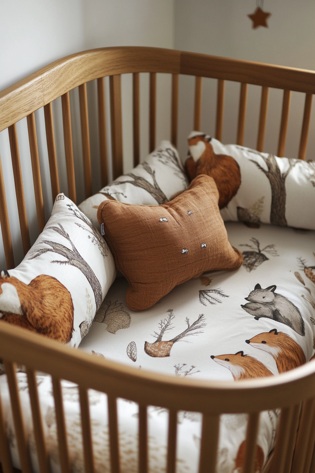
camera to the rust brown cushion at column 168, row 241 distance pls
Roughly 177.1 centimetres from the viewpoint.

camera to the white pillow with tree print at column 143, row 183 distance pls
Roughly 199.6 centimetres from the viewpoint.

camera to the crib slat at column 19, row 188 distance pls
Roughly 177.4 centimetres from the viewpoint.

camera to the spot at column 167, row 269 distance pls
Roughly 177.3 centimetres from the viewpoint.

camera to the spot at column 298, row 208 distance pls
Roughly 208.7 centimetres from the viewpoint.

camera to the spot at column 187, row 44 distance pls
Roughly 265.3 centimetres from the viewpoint.

